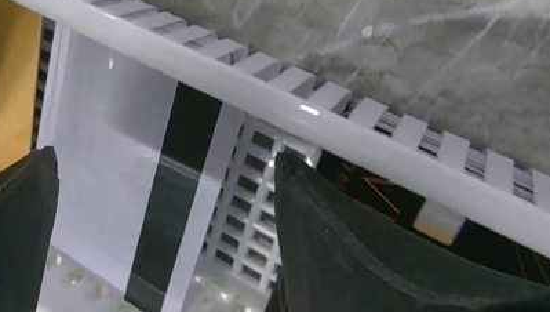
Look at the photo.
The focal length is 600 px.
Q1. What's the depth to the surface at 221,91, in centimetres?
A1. 12.0 cm

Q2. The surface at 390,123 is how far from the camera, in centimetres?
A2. 13.4 cm

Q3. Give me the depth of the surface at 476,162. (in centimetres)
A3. 13.1 cm

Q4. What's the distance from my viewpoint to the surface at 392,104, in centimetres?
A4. 15.3 cm

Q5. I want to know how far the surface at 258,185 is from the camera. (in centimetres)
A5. 17.6 cm

